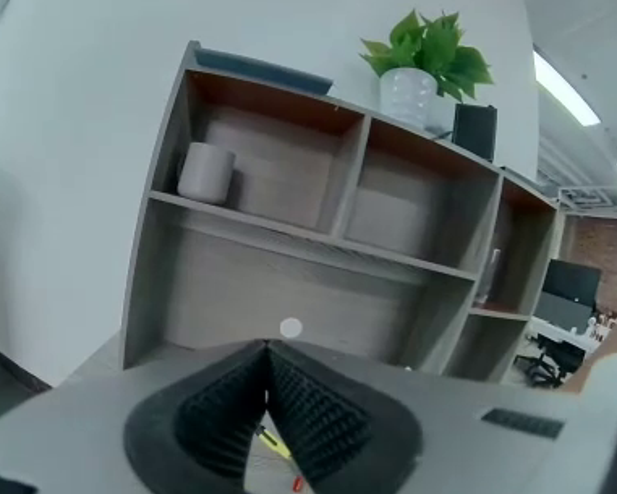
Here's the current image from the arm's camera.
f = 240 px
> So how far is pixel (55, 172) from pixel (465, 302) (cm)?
97.8 centimeters
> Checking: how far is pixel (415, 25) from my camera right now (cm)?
30.8 centimeters
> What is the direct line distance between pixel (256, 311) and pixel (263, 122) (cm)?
41.0 centimeters
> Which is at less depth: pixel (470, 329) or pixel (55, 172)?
pixel (55, 172)
